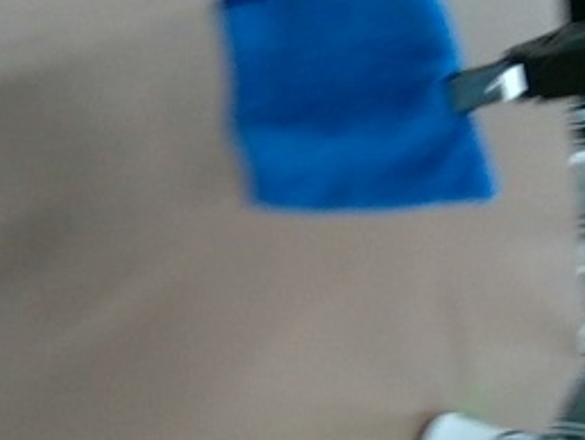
distance camera the towel near x=352, y=114
[cm]

49.7 cm

How far back from the lens is point x=39, y=404 (cm)?

59.8 cm

Point x=309, y=164 further away than point x=422, y=427?

no

Compare point x=155, y=178 with point x=468, y=375: which one is closer to the camera?

point x=155, y=178

